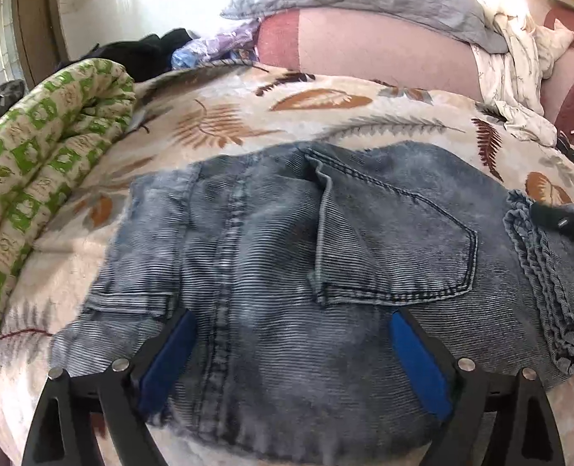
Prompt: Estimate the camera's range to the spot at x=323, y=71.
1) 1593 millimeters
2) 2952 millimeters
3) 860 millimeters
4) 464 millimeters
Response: 4)

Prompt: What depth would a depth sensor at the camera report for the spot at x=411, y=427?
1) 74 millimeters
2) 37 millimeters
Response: 1)

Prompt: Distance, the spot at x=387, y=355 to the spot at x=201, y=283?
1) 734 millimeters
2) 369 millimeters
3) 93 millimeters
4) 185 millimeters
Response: 3)

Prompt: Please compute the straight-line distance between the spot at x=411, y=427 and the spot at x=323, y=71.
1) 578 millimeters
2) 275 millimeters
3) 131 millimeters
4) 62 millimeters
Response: 1)

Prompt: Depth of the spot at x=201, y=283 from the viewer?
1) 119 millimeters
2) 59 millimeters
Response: 1)

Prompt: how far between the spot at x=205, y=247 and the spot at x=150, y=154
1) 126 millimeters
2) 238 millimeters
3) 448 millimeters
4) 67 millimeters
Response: 2)

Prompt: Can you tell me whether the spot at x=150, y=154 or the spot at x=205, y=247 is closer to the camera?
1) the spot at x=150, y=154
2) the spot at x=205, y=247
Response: 2)

